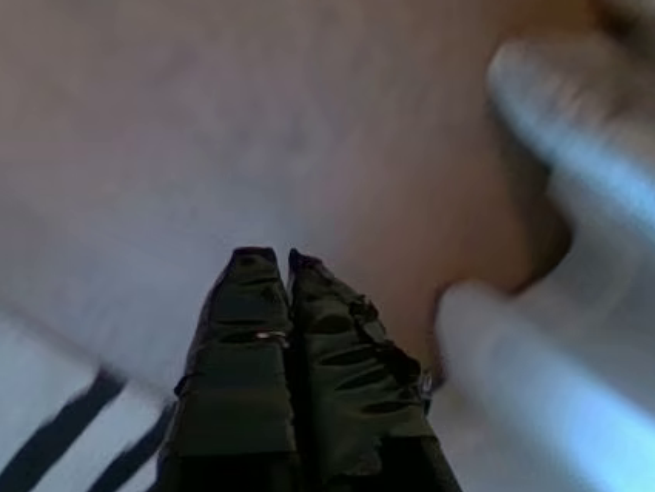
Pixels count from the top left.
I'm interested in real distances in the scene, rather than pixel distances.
So how far is the spot at pixel (60, 218) from the spot at pixel (57, 136)? Roughly is fine. Tell me briefly.
0.06 meters or so.
What's the range from the camera to the spot at pixel (423, 76)? Roughly is fine. Tell me briefly.
Maybe 0.86 meters.
What is the depth value of the spot at pixel (623, 384)? Roughly is fine. Tell me briefly.
Approximately 0.84 meters.
Work out whether the spot at pixel (57, 136) or the spot at pixel (352, 96) is the more distant one. Answer in a sentence.
That's the spot at pixel (352, 96).
Camera-to-spot at pixel (637, 326) range? Roughly is fine. Tell me briefly.
Depth: 0.88 meters.
